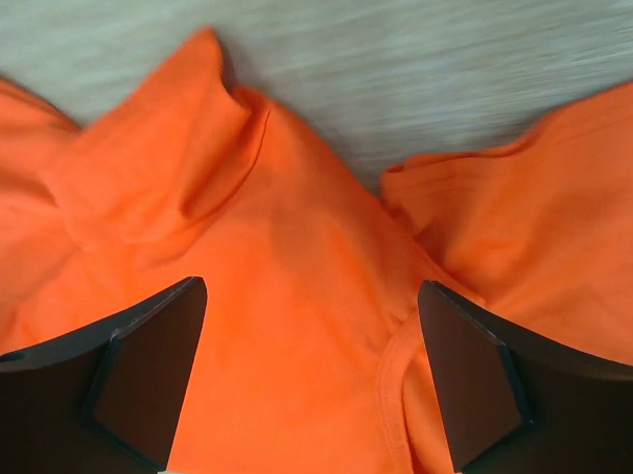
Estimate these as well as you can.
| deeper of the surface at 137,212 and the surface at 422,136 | The surface at 137,212. |
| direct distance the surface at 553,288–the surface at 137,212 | 23.5 centimetres. |
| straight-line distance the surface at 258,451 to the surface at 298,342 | 10.4 centimetres. |
